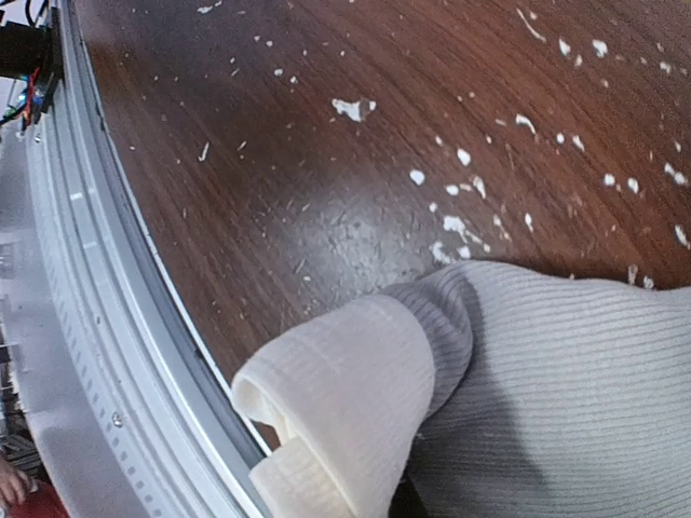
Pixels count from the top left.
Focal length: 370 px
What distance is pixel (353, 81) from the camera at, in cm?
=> 10.0 cm
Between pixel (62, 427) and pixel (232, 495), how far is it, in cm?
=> 28.0 cm
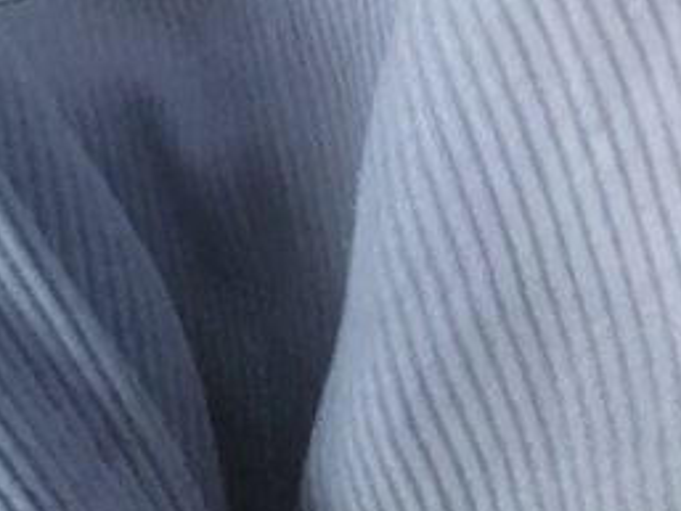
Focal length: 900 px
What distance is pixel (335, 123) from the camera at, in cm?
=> 9.0 cm
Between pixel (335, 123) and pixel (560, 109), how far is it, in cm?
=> 3.2 cm
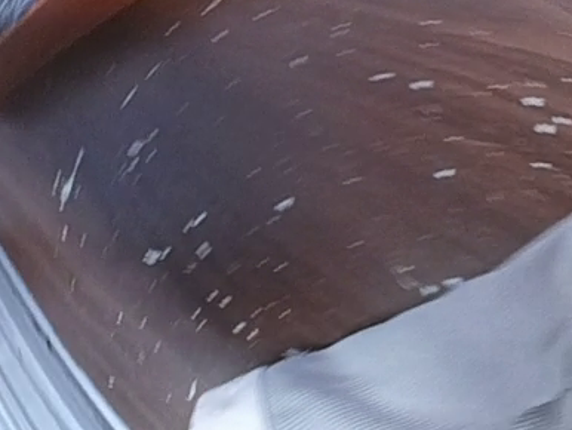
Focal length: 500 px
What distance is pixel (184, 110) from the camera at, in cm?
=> 27.1 cm
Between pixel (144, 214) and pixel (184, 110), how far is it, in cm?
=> 6.1 cm
